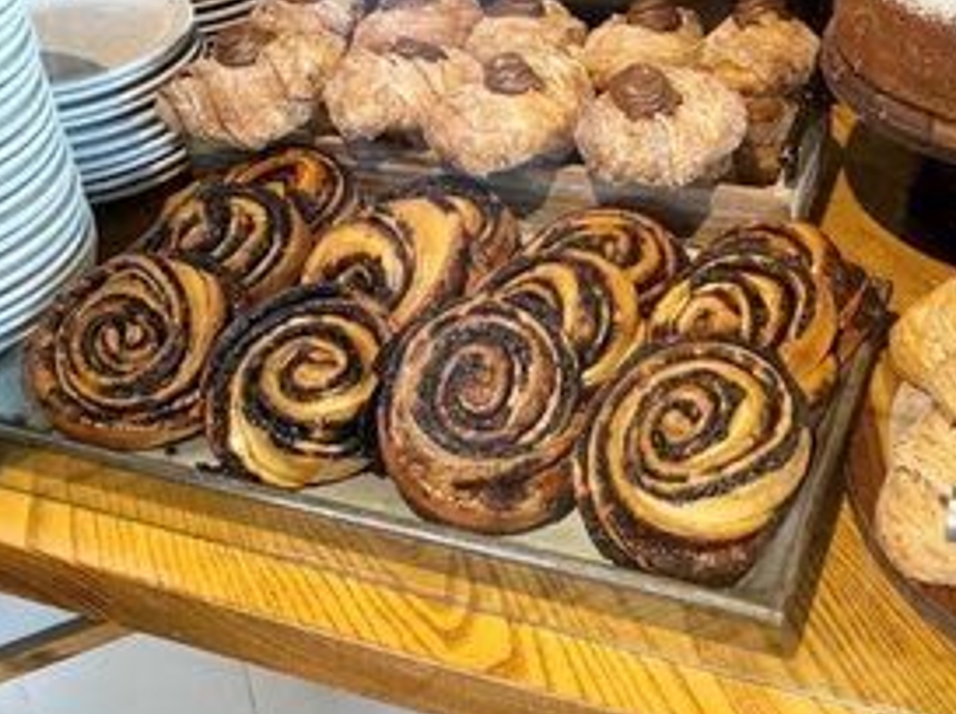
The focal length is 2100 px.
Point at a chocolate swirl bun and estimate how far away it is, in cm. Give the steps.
Location: (691, 460)
Endpoints: (625, 561), (765, 355)
Size in the image = √((765 - 625)² + (561 - 355)²) = 249 px
Real size ≈ 12.3 cm
Distance from the camera = focal length · real size / size in the image = 2100 · 12.3 / 249 = 103.7 cm
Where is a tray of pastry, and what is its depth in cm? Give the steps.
Location: (470, 390)
Endpoints: (36, 327), (842, 439)
Size in the image = √((842 - 36)² + (439 - 327)²) = 814 px
Real size ≈ 42.7 cm
Distance from the camera = focal length · real size / size in the image = 2100 · 42.7 / 814 = 110.2 cm
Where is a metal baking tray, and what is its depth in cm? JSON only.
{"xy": [495, 558], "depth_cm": 106.3}
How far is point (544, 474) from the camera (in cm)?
106.2
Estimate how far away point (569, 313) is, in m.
1.12
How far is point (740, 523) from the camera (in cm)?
101.7
